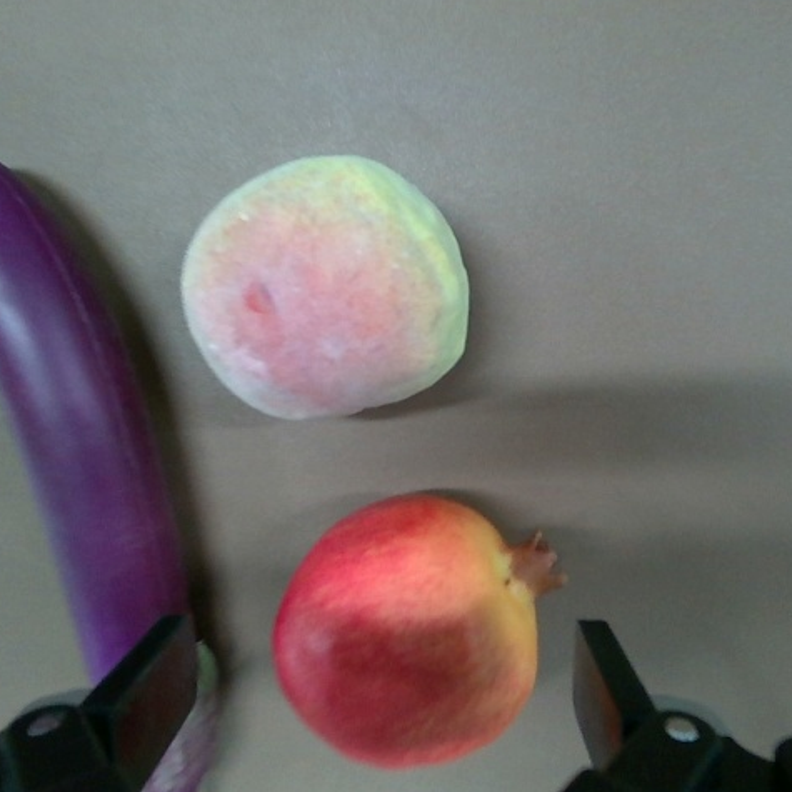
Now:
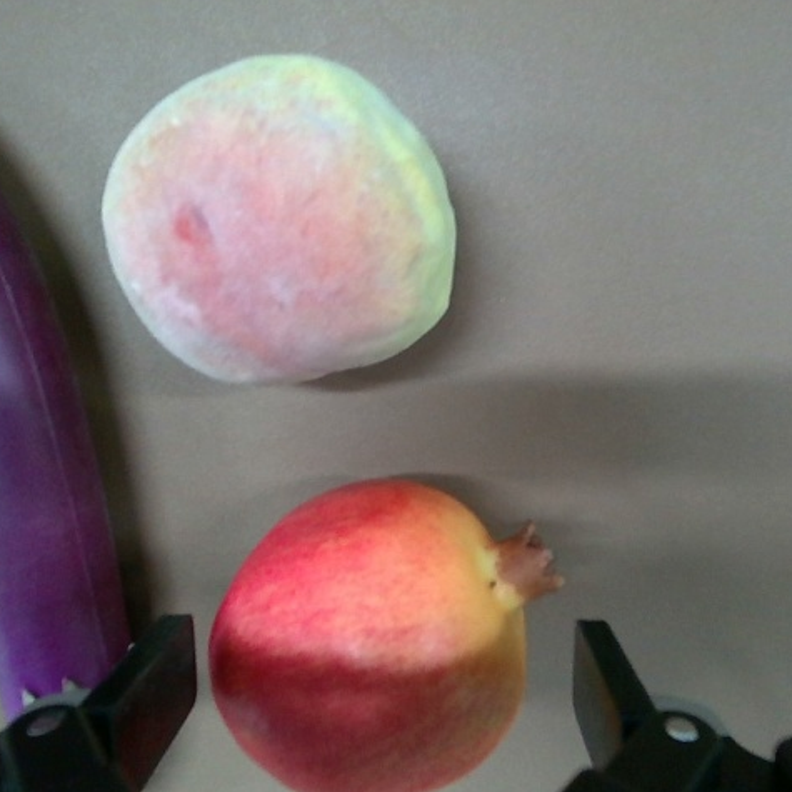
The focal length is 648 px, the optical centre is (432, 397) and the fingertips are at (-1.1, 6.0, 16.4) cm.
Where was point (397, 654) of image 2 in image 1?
[431, 639]
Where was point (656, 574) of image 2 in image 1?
[651, 569]
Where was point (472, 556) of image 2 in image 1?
[490, 558]
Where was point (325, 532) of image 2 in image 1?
[368, 542]
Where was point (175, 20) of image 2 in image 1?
[226, 111]
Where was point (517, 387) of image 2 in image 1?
[526, 410]
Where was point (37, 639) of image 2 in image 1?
[123, 637]
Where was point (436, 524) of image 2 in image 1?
[459, 532]
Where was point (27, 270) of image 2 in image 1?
[110, 327]
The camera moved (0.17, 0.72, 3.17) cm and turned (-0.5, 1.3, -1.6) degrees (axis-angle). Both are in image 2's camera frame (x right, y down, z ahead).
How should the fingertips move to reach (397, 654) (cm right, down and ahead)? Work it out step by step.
Match in image 1: (431, 639)
Lens distortion: small
Corrected for the turn = (431, 639) rotated by (0.5, -1.3, 1.6) degrees = (410, 632)
Shift in y = 632 - 654 = -22 px
Pixels from centre = 632 - 397 = 235 px
Depth = (focal length * move down - pixels from centre * move ahead) / shift = (648 * 0.72 - 235 * 3.17) / (-22) = (466.56 - 744.95) / (-22) = -278.39 / (-22) = 12.7 cm
Right of the camera = (x - centre x) * depth / focal length = (397 - 432) * 12.7 / 648 = -0.7 cm
Down from the camera = (y - centre y) * depth / focal length = (654 - 397) * 12.7 / 648 = 5.0 cm
From the fingertips = (right, down, depth) - fingertips = (-0.7, 5.0, 12.7) - (-1.1, 6.0, 16.4) = (0.4, -1.0, -3.7) cm
Between the fingers? maybe
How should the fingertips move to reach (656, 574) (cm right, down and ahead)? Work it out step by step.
Match in image 1: (651, 569)
Lens distortion: small
Corrected for the turn = (651, 569) rotated by (0.5, -1.3, 1.6) degrees = (630, 568)
Shift in x = 630 - 656 = -26 px
Pixels from centre = 630 - 432 = 198 px
Depth = (focal length * move right - pixels from centre * move ahead) / shift = (648 * 0.17 - 198 * 3.17) / (-26) = (110.16 - 627.66) / (-26) = -517.5 / (-26) = 19.9 cm
Right of the camera = (x - centre x) * depth / focal length = (656 - 432) * 19.9 / 648 = 6.9 cm
Down from the camera = (y - centre y) * depth / focal length = (574 - 397) * 19.9 / 648 = 5.4 cm
From the fingertips = (right, down, depth) - fingertips = (6.9, 5.4, 19.9) - (-1.1, 6.0, 16.4) = (8.0, -0.6, 3.5) cm
Between the fingers? no
